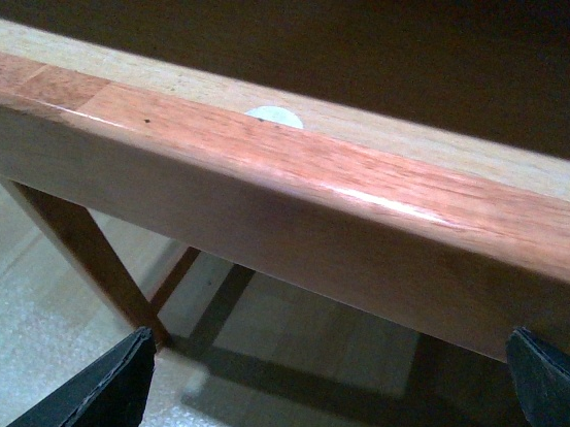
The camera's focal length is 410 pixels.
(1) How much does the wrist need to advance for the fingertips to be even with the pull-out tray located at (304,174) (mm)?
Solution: 15 millimeters.
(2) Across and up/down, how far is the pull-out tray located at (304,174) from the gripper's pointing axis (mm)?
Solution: Left 5 millimeters and up 38 millimeters.
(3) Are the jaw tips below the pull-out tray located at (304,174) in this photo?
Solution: Yes.
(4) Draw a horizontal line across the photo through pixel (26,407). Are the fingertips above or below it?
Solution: Above.
